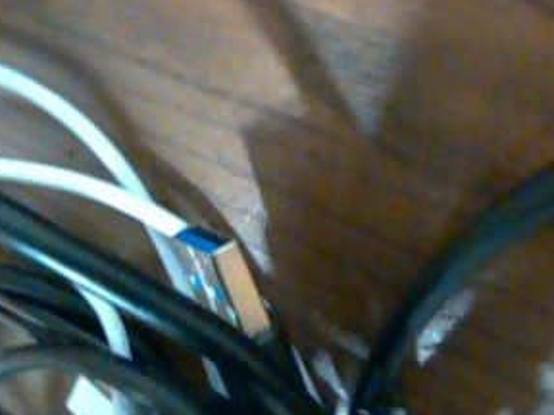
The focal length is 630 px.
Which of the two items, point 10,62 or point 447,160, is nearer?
point 447,160

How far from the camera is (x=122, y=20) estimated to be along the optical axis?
0.284 feet

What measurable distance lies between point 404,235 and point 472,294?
0.037ft

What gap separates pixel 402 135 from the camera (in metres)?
0.074

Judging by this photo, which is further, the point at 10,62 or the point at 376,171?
the point at 10,62

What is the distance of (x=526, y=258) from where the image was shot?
0.073 meters

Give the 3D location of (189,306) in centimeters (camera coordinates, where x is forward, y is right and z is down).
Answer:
(8.6, -1.2, 1.4)

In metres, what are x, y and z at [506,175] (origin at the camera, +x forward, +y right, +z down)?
(0.070, 0.026, -0.003)

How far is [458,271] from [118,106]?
0.054 meters

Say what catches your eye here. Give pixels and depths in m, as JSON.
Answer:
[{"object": "blue-tipped plug", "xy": [222, 277], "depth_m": 0.091}]

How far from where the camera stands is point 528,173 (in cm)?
6.9

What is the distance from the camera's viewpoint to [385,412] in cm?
9.0

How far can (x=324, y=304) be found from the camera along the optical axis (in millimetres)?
90

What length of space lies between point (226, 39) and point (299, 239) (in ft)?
0.093

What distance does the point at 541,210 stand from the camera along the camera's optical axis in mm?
69

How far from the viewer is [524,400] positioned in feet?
0.264

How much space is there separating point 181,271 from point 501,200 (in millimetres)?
48
